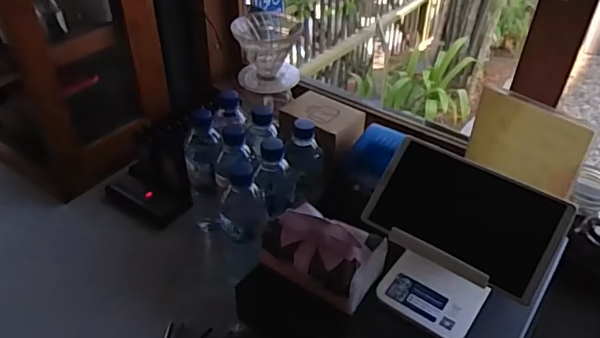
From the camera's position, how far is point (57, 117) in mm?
886

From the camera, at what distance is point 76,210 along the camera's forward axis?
899mm

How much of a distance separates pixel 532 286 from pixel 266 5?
170.0 centimetres

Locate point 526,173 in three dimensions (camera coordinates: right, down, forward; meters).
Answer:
(0.301, 0.006, 0.668)

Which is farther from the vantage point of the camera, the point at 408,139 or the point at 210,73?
the point at 210,73

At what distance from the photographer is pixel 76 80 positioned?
88.7cm

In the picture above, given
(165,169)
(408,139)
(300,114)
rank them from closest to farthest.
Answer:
(408,139) < (300,114) < (165,169)

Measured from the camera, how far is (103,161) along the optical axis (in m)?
0.98

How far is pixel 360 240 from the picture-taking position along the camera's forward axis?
0.63 m

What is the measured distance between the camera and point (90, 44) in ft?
2.88

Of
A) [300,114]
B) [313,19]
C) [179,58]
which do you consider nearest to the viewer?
[300,114]

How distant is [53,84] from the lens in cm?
86.0

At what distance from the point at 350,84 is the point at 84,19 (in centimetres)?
215.1

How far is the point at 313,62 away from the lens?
2.68 metres

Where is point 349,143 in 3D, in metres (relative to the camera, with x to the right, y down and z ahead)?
(0.075, -0.039, 0.759)

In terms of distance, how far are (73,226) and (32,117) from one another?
20.1 cm

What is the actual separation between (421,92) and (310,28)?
76.5cm

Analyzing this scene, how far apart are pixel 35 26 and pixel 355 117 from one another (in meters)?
0.52

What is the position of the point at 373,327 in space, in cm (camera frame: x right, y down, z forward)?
(9.1, 19.7, 62.6)

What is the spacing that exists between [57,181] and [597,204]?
953 millimetres

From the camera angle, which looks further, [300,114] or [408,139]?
[300,114]

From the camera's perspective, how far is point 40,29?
79.2 centimetres

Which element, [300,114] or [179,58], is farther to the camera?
[179,58]
